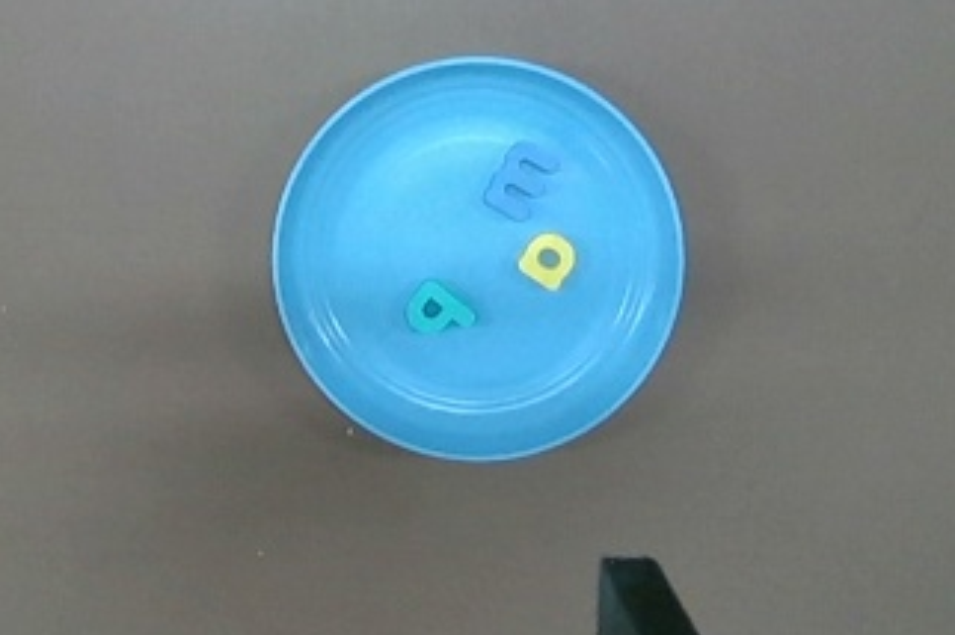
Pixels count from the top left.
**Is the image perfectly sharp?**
No, the image is slightly soft.

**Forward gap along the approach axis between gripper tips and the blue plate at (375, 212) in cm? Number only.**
41.2

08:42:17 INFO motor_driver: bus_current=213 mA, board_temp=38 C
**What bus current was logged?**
The logged bus current was 213 mA.

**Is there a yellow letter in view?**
Yes, there is a yellow letter.

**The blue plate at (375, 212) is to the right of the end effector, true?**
yes

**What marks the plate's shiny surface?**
Curved white highlights

